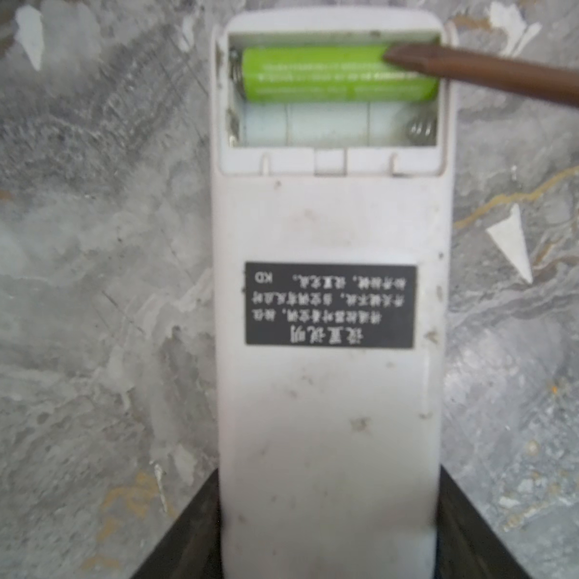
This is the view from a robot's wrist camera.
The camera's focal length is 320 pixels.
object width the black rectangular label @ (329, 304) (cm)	1.7
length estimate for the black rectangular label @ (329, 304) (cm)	3.7
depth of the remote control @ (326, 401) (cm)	7.2
